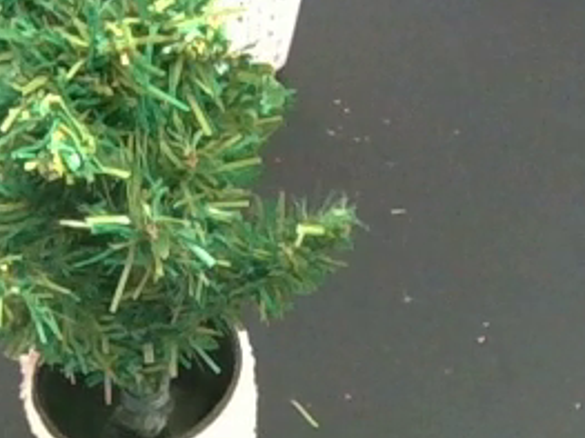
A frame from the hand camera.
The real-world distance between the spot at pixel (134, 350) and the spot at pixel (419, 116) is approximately 40.0 centimetres.
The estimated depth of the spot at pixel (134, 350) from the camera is 29.4 centimetres.
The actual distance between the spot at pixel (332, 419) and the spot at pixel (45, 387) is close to 15.0 centimetres.
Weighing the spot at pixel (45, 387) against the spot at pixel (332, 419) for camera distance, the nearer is the spot at pixel (45, 387).
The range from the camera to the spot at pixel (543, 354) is 47.1 centimetres.
